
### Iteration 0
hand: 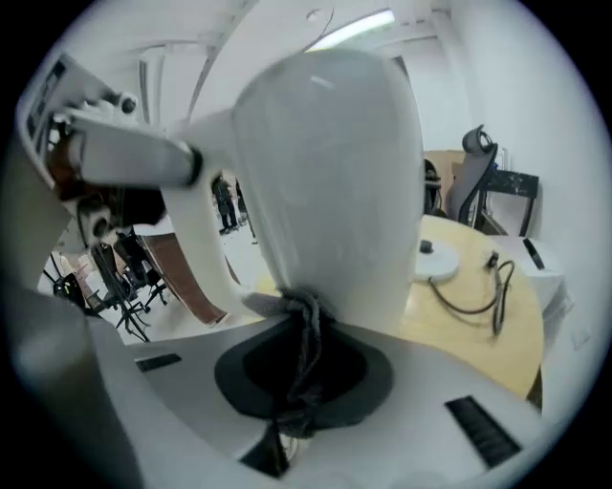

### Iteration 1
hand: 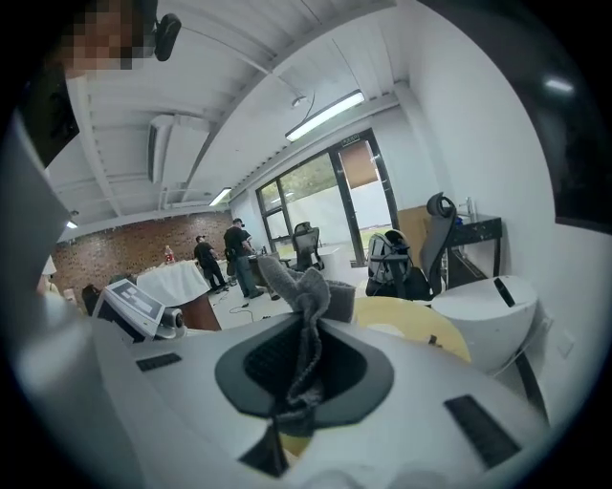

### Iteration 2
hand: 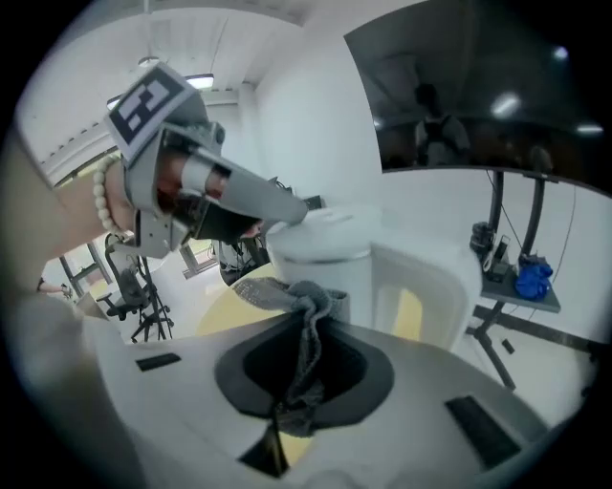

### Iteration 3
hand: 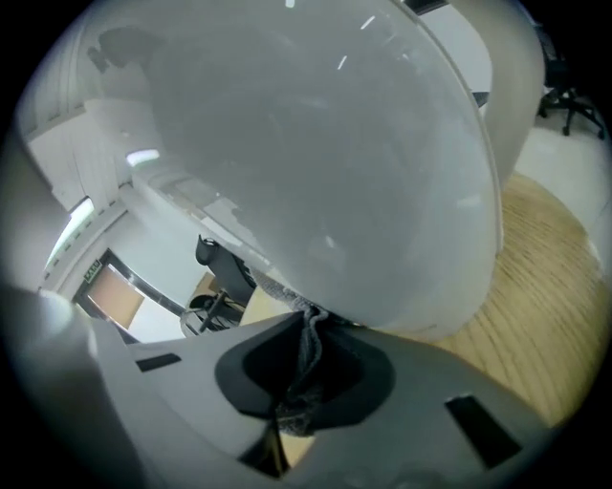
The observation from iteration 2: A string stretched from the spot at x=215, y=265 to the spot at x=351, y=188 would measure 2.470 m.
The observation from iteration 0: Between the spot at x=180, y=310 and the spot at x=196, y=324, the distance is 0.421 m.
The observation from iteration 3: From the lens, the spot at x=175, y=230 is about 1.551 m away.
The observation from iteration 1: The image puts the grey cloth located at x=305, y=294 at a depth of 0.101 m.
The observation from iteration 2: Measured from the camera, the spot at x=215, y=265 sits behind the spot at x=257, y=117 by 0.616 m.
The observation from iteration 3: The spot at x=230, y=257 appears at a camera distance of 0.843 m.
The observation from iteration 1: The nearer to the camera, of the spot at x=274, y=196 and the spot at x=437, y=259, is the spot at x=437, y=259.
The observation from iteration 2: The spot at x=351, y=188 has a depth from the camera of 1.135 m.
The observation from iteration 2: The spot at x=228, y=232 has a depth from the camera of 0.134 m.
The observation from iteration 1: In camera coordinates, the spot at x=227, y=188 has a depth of 2.888 m.
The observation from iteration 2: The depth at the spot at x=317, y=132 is 1.134 m.
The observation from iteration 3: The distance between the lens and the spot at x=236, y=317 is 0.647 m.
